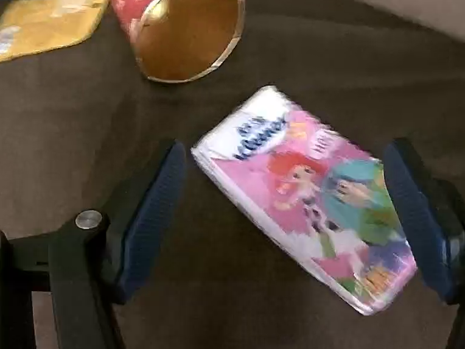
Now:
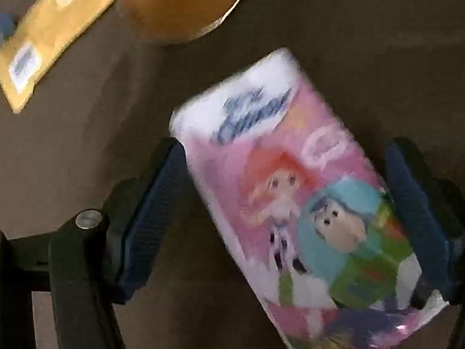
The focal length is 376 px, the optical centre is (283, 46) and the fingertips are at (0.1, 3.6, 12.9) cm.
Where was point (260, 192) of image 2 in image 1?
[286, 183]
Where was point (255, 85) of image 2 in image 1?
[256, 114]
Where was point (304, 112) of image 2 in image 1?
[302, 125]
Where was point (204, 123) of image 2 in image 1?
[226, 146]
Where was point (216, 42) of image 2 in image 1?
[210, 82]
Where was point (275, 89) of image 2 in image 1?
[274, 114]
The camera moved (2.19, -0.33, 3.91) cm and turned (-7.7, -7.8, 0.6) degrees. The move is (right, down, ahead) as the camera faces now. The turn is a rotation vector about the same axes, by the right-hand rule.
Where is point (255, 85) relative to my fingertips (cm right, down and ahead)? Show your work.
In image 1: (256, 114)
Lens distortion: small
With the camera's turn undone = (256, 114) rotated by (7.7, 7.8, -0.6) degrees = (308, 63)
Parallax in x = 308 - 255 = 53 px
Pixels from centre = 308 - 283 = 25 px
Depth = (focal length · move right - pixels from centre · move ahead) / parallax = (376 · 2.19 - 25 · 3.91) / 53 = (823.44 - 97.75) / 53 = 725.69 / 53 = 13.7 cm
Right of the camera = (x - centre x) · depth / focal length = (255 - 283) · 13.7 / 376 = -1.0 cm
Down from the camera = (y - centre y) · depth / focal length = (85 - 46) · 13.7 / 376 = 1.4 cm
Offset = (right, down, depth) - fingertips = (-1.0, 1.4, 13.7) - (0.1, 3.6, 12.9) = (-1.1, -2.2, 0.8) cm
Between the fingers? no
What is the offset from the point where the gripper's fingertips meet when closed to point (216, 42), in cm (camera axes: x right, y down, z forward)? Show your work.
In image 1: (210, 82)
Lens distortion: small
With the camera's turn undone = (210, 82) rotated by (7.7, 7.8, -0.6) degrees = (262, 32)
Parallax in x = 262 - 216 = 46 px
Pixels from centre = 262 - 283 = -21 px
Depth = (focal length · move right - pixels from centre · move ahead) / parallax = (376 · 2.19 - (-21) · 3.91) / 46 = (823.44 - (-82.11)) / 46 = 905.55 / 46 = 19.7 cm
Right of the camera = (x - centre x) · depth / focal length = (216 - 283) · 19.7 / 376 = -3.5 cm
Down from the camera = (y - centre y) · depth / focal length = (42 - 46) · 19.7 / 376 = -0.2 cm
Offset = (right, down, depth) - fingertips = (-3.5, -0.2, 19.7) - (0.1, 3.6, 12.9) = (-3.6, -3.8, 6.8) cm
Between the fingers? no
